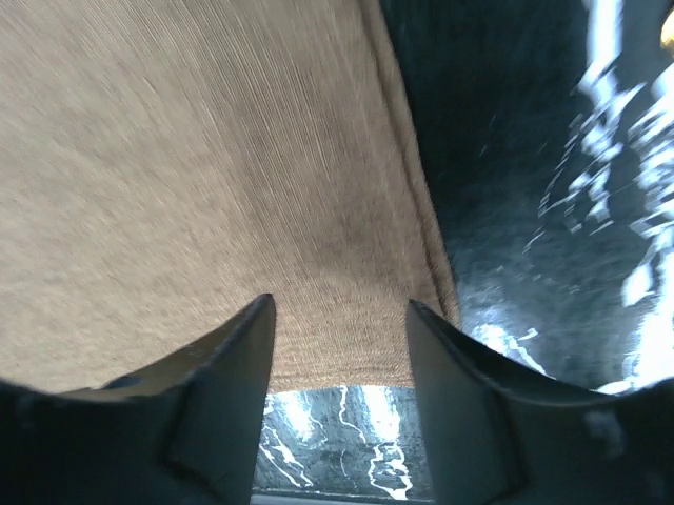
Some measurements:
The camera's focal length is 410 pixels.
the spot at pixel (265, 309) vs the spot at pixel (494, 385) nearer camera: the spot at pixel (494, 385)
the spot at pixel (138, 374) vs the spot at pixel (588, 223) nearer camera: the spot at pixel (138, 374)
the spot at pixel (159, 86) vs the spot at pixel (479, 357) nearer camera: the spot at pixel (479, 357)
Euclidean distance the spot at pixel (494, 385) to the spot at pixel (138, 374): 2.7 inches
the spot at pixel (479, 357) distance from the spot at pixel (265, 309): 2.9 inches
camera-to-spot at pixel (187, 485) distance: 2.8 inches
